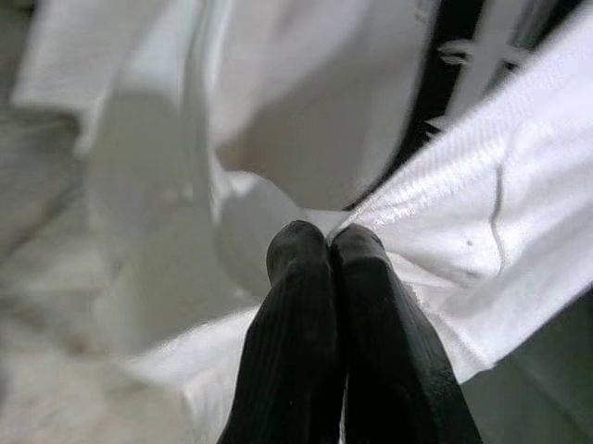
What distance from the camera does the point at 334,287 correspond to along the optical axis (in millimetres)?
70

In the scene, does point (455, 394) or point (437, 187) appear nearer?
point (455, 394)

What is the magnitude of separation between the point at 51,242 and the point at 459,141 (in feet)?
3.329

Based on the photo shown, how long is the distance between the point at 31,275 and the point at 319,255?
0.990m

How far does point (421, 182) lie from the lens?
9.0cm

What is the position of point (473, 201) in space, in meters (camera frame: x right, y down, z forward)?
(0.051, -0.005, 0.106)

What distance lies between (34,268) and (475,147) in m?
1.009

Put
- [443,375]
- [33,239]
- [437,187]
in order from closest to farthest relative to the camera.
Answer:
1. [443,375]
2. [437,187]
3. [33,239]

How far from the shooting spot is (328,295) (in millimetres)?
66

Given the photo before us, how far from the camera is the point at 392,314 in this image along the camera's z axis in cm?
6.2

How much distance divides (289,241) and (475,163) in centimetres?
5.3

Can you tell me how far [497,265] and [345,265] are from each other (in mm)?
89

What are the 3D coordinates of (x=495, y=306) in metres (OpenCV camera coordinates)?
(0.080, 0.036, 0.148)

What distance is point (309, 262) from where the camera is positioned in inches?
2.82

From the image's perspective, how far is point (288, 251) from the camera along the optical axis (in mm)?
78

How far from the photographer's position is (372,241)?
8.2 centimetres

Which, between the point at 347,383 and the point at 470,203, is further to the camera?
the point at 470,203

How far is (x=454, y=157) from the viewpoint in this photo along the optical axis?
0.090m

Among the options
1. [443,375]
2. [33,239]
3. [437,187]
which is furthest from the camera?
[33,239]

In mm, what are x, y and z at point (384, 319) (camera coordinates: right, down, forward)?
(15, 17, 61)

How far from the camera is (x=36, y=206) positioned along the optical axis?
2.945 ft

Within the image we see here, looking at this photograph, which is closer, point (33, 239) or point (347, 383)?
point (347, 383)
